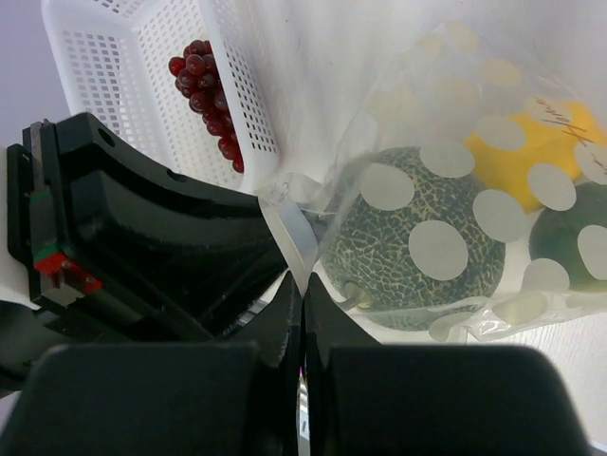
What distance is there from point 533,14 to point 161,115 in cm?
46.0

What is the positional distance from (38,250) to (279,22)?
39.8cm

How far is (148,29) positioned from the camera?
51.8 cm

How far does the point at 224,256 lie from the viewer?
0.517 ft

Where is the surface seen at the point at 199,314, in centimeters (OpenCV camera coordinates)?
(-4.7, 3.6, 16.1)

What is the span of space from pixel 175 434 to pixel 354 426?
0.047 feet

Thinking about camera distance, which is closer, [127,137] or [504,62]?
[504,62]

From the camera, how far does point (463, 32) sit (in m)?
0.319

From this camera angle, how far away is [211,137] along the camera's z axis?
1.611 ft

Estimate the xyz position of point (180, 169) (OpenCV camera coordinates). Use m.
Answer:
(-0.182, -0.090, 0.533)

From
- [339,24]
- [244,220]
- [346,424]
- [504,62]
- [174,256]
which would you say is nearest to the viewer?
[346,424]

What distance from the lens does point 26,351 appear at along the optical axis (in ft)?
0.418

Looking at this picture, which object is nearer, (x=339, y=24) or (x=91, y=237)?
(x=91, y=237)

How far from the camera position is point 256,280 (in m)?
0.186

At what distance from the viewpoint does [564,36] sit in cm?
28.6

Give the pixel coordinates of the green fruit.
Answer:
(408, 251)

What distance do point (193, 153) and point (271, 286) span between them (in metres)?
0.377

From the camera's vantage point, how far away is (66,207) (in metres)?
0.106
